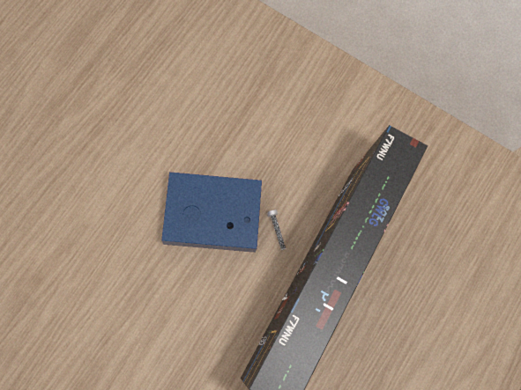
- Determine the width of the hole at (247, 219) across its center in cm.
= 0.7
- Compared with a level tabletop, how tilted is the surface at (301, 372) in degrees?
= 0
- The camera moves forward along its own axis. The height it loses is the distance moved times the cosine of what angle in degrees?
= 16
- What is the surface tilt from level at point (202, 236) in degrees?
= 0
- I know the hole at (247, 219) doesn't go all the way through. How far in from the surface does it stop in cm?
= 0.5
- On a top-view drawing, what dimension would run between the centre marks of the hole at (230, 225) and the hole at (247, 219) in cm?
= 1.8
